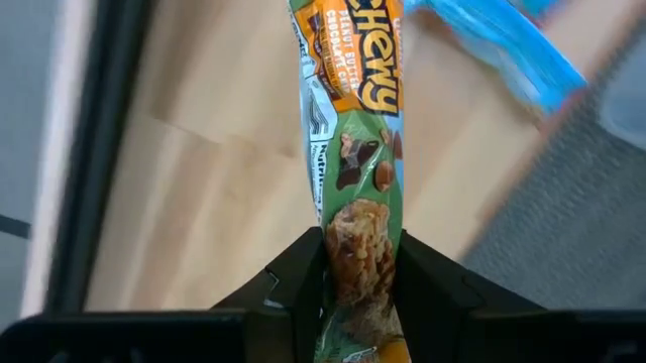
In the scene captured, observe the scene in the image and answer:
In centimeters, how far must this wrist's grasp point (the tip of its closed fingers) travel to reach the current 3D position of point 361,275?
2.5

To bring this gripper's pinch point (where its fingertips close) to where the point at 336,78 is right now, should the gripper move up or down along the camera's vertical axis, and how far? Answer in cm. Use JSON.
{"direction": "up", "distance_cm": 4.8}

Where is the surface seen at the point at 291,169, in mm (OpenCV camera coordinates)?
(-22, -9, 206)

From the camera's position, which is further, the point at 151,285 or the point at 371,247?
the point at 151,285

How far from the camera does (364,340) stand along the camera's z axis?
93 mm

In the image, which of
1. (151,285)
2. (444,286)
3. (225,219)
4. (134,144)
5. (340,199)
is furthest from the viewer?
(151,285)

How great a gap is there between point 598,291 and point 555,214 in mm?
91

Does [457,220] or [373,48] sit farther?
[457,220]

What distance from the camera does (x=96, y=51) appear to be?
16.3 centimetres

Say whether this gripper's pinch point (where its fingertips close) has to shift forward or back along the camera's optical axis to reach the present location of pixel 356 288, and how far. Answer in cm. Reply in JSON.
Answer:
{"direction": "back", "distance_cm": 2.3}

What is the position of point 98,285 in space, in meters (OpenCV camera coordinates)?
(-0.166, 0.074, 0.236)

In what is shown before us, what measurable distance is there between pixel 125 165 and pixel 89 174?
0.019 meters

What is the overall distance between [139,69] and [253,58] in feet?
0.205

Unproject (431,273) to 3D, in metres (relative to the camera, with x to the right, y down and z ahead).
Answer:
(0.023, 0.020, 0.072)

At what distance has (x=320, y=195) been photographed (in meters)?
0.089

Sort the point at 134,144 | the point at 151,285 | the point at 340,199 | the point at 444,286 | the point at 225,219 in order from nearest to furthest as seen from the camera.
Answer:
1. the point at 444,286
2. the point at 340,199
3. the point at 134,144
4. the point at 225,219
5. the point at 151,285

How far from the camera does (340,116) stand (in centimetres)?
8.8

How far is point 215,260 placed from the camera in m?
0.232

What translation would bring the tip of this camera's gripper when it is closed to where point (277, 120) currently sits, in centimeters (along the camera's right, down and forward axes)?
(-3.9, -5.7, 8.3)

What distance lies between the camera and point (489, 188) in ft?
0.712

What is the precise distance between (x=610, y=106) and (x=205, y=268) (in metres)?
0.284

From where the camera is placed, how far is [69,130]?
177 mm

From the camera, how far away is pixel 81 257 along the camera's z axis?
0.217 m

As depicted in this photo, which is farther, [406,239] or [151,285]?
[151,285]

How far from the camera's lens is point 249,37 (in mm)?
174

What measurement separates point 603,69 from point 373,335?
0.208 metres

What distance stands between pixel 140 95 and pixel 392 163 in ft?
0.528
